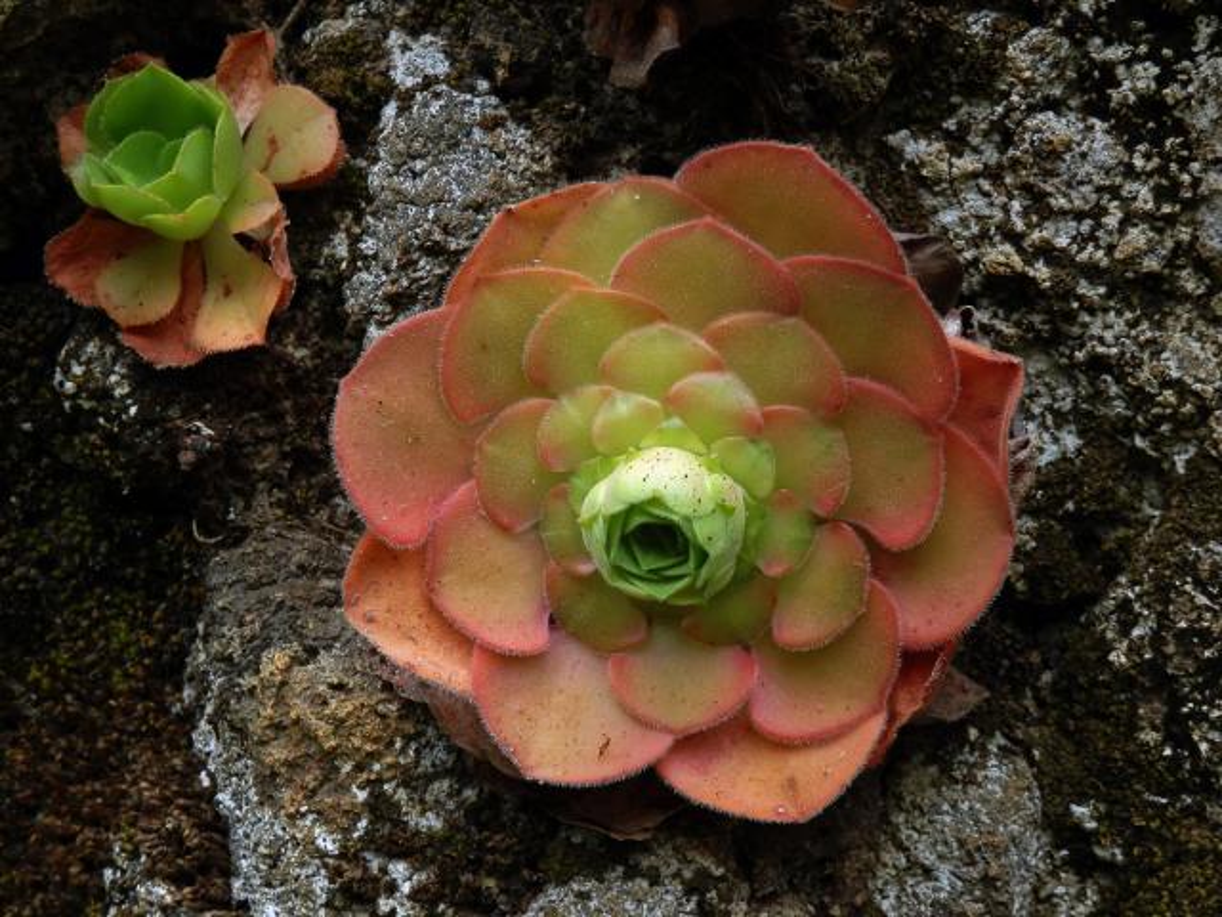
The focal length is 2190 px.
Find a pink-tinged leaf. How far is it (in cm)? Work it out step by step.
Position in the image: (400, 434)
Opposite edges: (400, 545), (401, 321)
Size in the image = √((401 - 400)² + (545 - 321)²) = 224 px
Real size ≈ 4.9 cm
Depth = focal length × real size / size in the image = 2190 × 4.9 / 224 = 47.9 cm
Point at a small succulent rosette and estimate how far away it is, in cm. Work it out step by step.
Position in the image: (678, 486)
Opposite edges: (346, 583), (1016, 388)
Size in the image = √((1016 - 346)² + (583 - 388)²) = 698 px
Real size ≈ 14.8 cm
Depth = focal length × real size / size in the image = 2190 × 14.8 / 698 = 46.4 cm
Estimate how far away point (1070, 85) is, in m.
0.508
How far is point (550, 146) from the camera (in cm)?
52.3
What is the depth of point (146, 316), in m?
0.511
